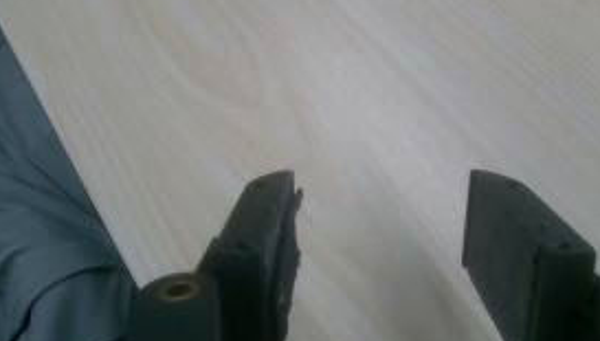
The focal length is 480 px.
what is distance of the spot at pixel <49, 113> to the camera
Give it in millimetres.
About 182 millimetres
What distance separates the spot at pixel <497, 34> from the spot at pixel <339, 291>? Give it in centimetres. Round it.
About 10 centimetres
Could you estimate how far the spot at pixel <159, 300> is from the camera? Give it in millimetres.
About 66 millimetres
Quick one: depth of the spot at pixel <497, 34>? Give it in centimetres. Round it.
About 16 centimetres
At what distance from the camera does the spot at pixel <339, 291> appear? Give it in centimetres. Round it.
About 13 centimetres
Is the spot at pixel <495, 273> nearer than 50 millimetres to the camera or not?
No
